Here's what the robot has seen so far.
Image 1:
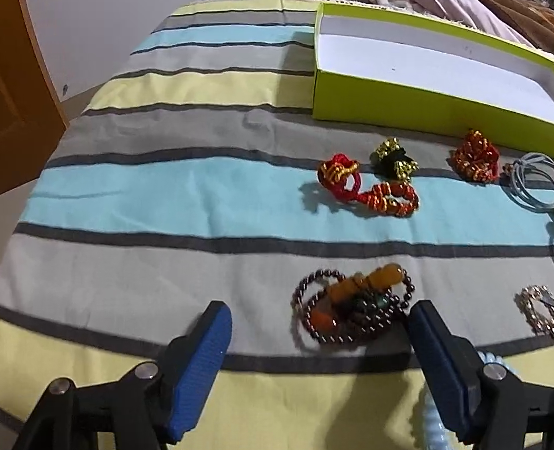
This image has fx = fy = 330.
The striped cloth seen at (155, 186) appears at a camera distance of 15.9 cm.
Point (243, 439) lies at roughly 9.5 cm from the camera.
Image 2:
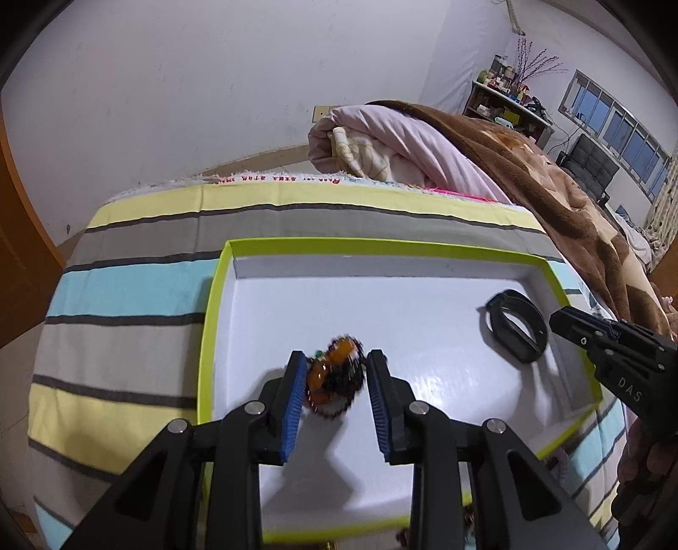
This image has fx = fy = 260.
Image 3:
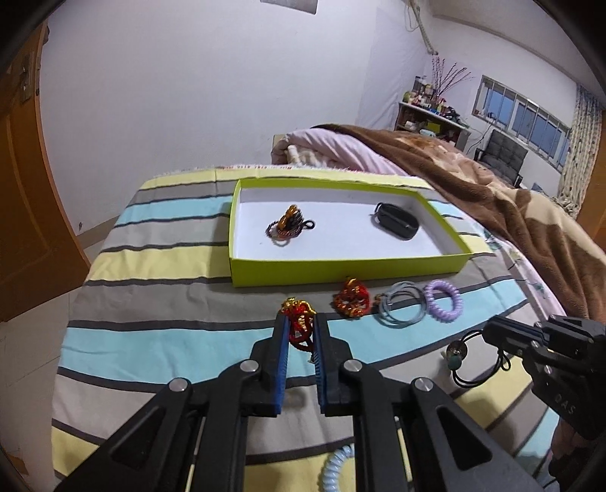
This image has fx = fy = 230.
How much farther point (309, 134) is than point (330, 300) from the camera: 43.1 cm.
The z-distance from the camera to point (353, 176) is 40.2 cm.
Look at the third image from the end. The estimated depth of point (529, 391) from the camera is 5.9 cm.
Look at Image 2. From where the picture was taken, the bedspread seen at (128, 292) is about 14.0 cm away.
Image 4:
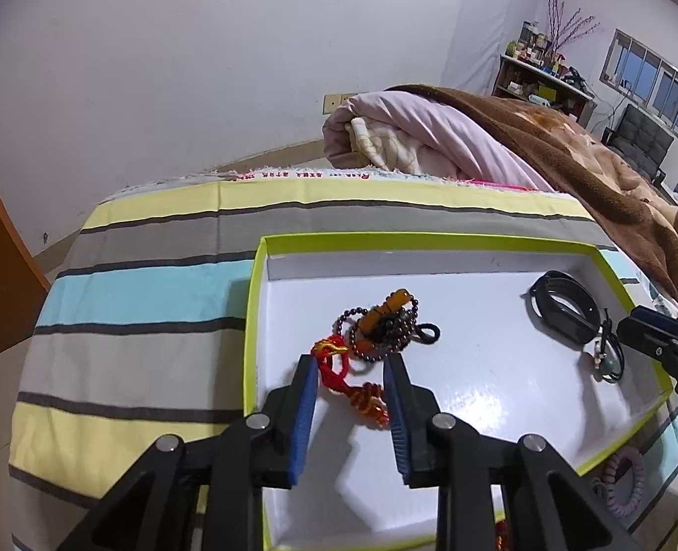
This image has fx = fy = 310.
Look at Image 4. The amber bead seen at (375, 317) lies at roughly 14.7 cm from the camera.
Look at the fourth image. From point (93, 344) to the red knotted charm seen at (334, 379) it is 14.4 cm.
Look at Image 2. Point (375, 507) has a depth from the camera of 9.6 cm.
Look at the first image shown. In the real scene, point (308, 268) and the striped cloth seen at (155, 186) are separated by 8.9 cm, point to point.
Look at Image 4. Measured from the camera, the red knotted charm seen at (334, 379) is 13.2 cm away.
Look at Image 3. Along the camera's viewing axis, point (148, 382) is 12.3 cm out.
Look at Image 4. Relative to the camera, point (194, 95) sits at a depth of 80.9 cm.
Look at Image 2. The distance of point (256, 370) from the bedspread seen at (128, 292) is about 11.2 cm.
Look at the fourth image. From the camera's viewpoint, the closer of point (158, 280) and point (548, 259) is point (158, 280).
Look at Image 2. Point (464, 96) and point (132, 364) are 240.4 cm apart.
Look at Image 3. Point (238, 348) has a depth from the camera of 15.8 cm.
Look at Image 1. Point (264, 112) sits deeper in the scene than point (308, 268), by 5.8 cm.
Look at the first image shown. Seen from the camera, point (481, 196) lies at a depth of 15.6 cm.
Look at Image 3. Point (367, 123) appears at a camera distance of 171.9 cm.
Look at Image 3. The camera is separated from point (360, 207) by 32.1 cm.
